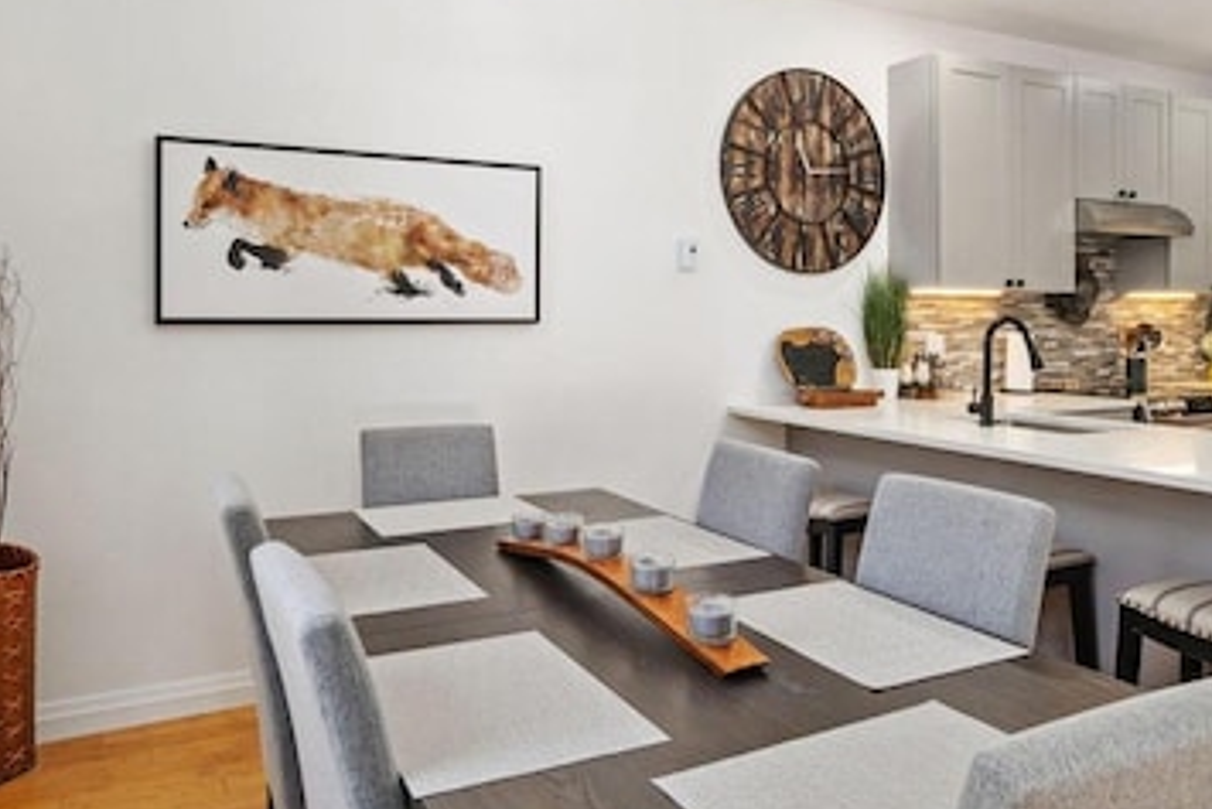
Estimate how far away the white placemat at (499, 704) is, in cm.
132.4
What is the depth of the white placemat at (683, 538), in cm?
223.6
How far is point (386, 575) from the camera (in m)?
1.95
